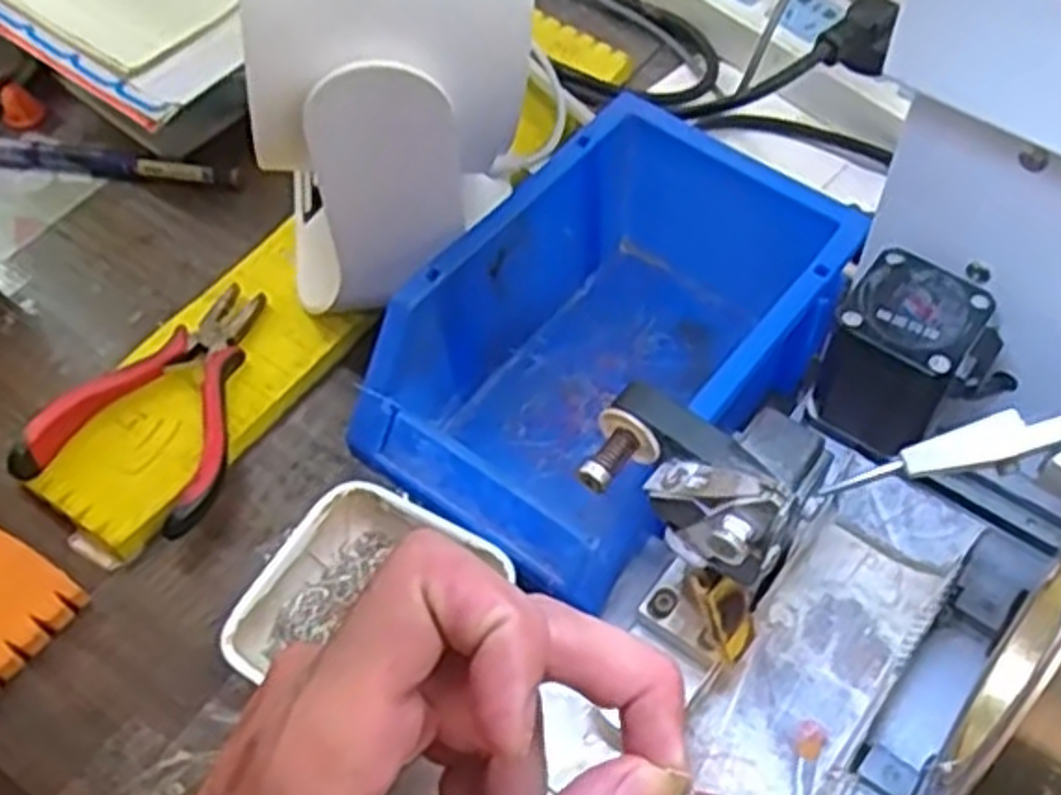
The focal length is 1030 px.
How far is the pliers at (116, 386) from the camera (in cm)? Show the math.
Edge pixels: (260, 292), (168, 536)
True size across the view ≈ 10.7 cm
Apparent size = √((260 − 168)² + (536 − 292)²) = 261 px
Depth = focal length × true size / apparent size = 1030 × 10.7 / 261 = 42.2 cm
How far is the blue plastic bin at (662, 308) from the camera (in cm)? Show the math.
Edge pixels: (759, 163), (441, 516)
True size across the view ≈ 18.8 cm
Apparent size = √((759 − 441)² + (516 − 163)²) = 475 px
Depth = focal length × true size / apparent size = 1030 × 18.8 / 475 = 40.8 cm
